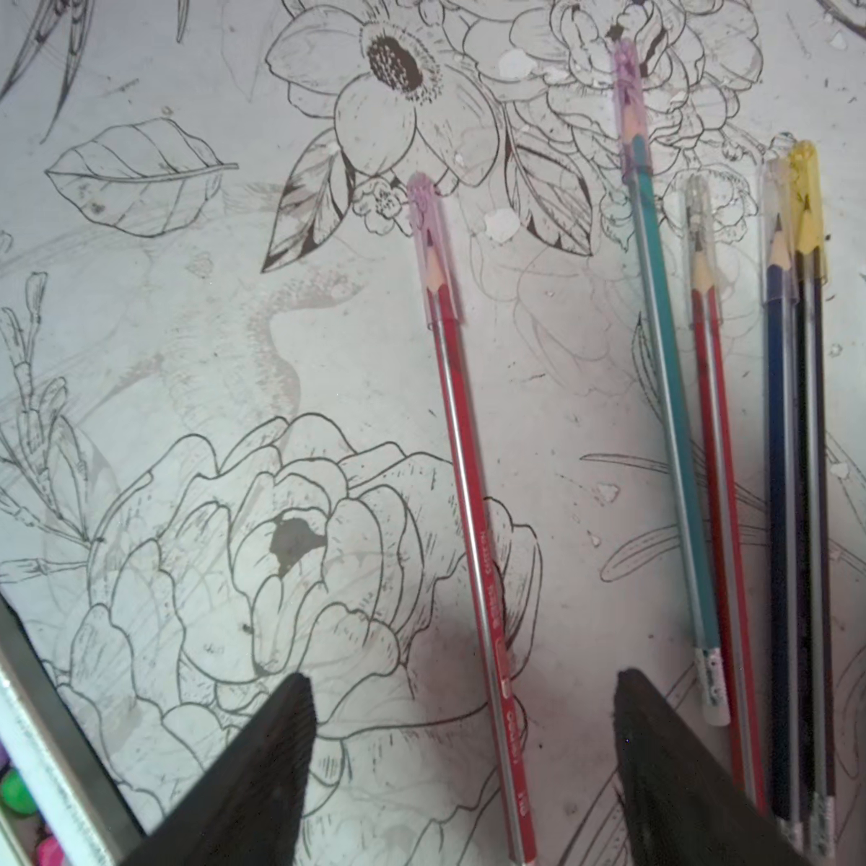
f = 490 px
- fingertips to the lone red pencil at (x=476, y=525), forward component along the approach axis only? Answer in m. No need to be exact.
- 0.05 m ahead.
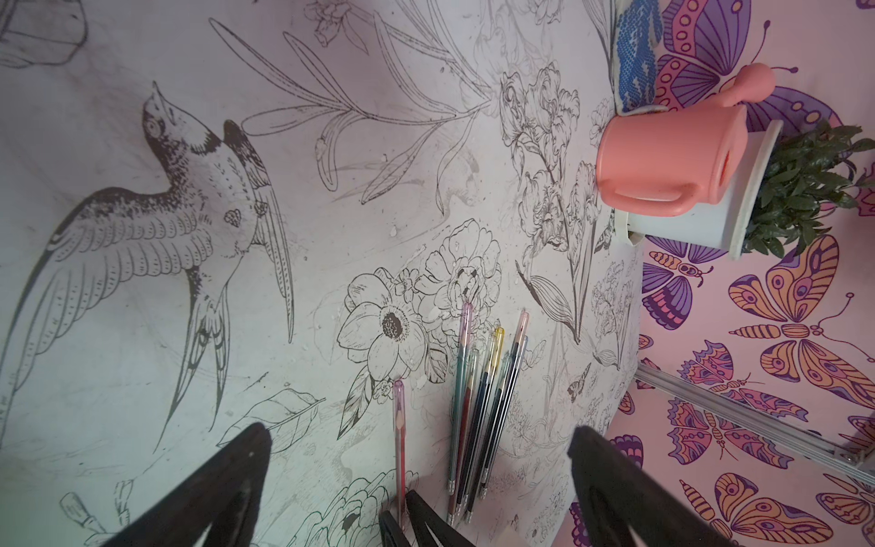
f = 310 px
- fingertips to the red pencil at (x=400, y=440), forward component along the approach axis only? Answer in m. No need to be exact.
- 0.11 m ahead.
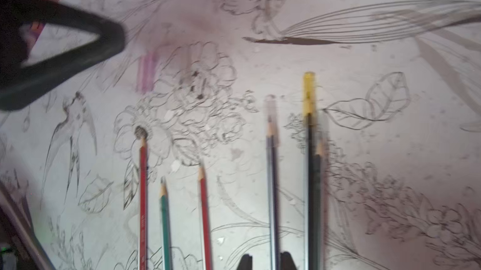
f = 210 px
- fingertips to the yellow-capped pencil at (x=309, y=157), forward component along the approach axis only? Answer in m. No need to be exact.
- 0.10 m ahead.
